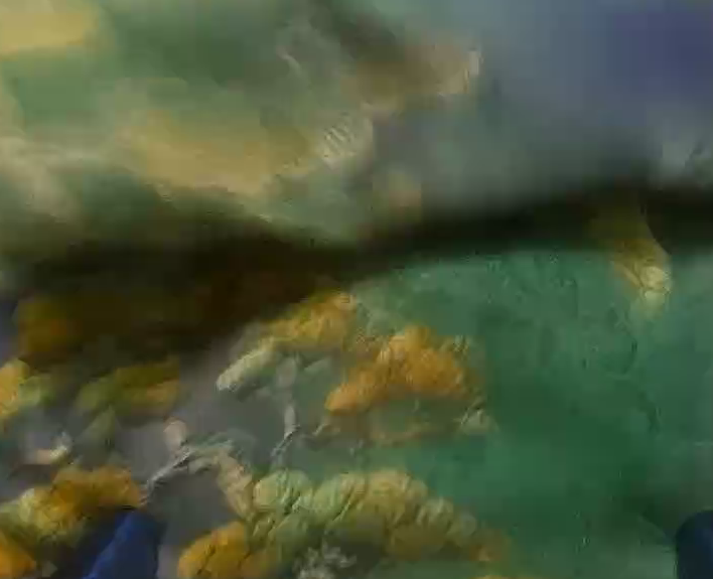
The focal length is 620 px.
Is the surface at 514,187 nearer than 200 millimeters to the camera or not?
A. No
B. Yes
B

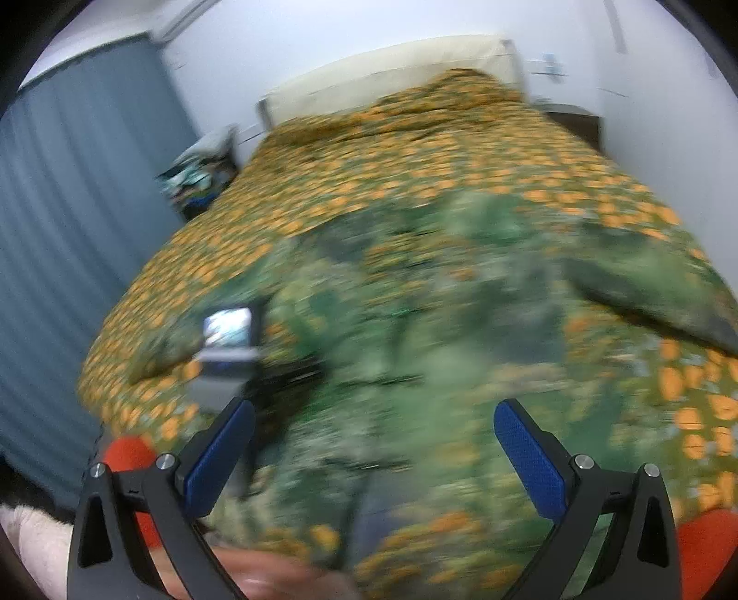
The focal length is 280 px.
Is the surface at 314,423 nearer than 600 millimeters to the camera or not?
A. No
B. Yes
B

